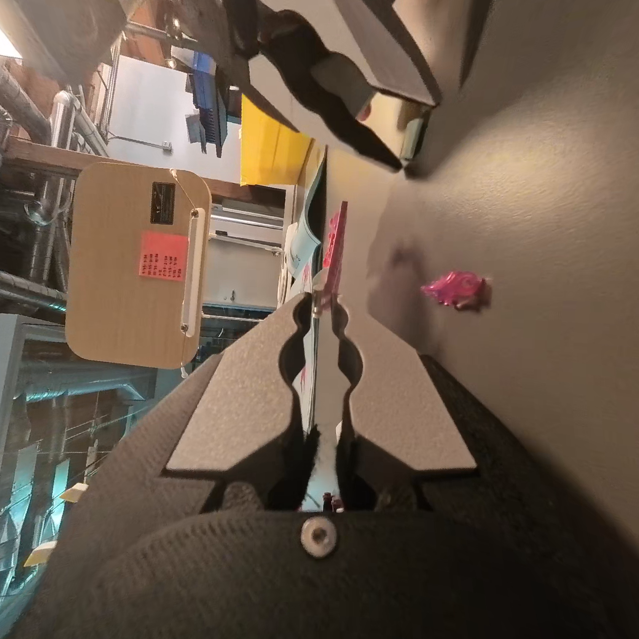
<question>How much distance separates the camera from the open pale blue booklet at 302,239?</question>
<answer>About 35.8 cm from the camera.</answer>
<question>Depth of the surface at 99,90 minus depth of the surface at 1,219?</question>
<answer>Estimated 135.6 cm.</answer>
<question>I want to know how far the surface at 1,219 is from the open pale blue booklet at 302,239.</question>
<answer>Just about 367.8 cm.</answer>
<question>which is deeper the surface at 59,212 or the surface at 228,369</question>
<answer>The surface at 59,212, it's more distant.</answer>
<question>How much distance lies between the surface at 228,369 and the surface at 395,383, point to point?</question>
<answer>About 4.8 cm, straight-line.</answer>
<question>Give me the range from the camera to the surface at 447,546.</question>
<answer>The surface at 447,546 sits about 4.8 cm away.</answer>
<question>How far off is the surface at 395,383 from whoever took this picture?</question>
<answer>I'd estimate 8.5 cm.</answer>
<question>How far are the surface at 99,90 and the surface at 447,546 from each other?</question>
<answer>Roughly 574.7 cm in a straight line.</answer>
